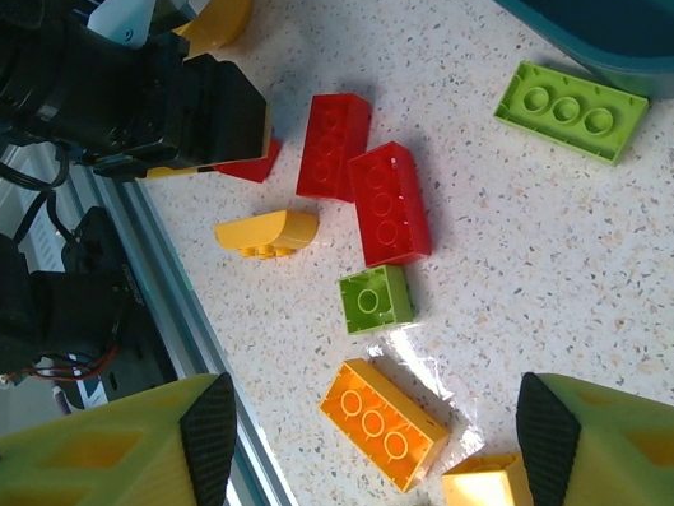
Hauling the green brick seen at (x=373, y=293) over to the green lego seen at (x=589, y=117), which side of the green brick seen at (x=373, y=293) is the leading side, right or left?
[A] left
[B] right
B
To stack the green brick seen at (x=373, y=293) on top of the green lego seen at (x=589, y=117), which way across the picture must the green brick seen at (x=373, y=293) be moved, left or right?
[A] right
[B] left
A
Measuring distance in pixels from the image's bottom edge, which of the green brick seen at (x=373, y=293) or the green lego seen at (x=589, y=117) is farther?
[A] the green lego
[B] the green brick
A
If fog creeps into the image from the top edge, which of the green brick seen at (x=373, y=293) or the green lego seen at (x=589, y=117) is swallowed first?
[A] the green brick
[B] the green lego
B
